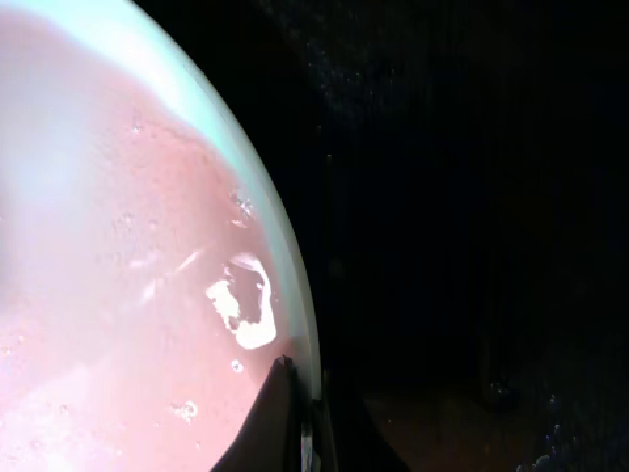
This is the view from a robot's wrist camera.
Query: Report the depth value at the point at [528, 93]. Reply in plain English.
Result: Roughly 8.3 cm from the viewpoint.
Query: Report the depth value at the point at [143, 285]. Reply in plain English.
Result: Roughly 10.4 cm from the viewpoint.
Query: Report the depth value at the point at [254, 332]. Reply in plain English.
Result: Roughly 9.9 cm from the viewpoint.
